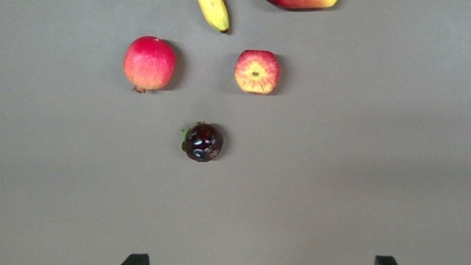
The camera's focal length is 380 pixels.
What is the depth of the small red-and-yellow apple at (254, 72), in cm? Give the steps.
Physical size ≈ 6.5 cm
Endpoints: (235, 72), (280, 72)
Apparent size = 280 - 235 = 45 px
Depth = focal length * physical size / apparent size = 380 * 6.5 / 45 = 54.9 cm
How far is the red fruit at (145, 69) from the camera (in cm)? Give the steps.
Physical size ≈ 8.5 cm
Endpoints: (135, 90), (161, 39)
Apparent size = sqrt((161 - 135)^2 + (90 - 39)^2) = 57 px
Depth = focal length * physical size / apparent size = 380 * 8.5 / 57 = 56.7 cm
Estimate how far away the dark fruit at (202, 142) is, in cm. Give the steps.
Physical size ≈ 6.0 cm
Endpoints: (183, 142), (223, 142)
Apparent size = 223 - 183 = 40 px
Depth = focal length * physical size / apparent size = 380 * 6.0 / 40 = 57.0 cm
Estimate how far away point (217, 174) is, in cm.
64.1
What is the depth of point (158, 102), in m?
0.621
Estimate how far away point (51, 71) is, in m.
0.614
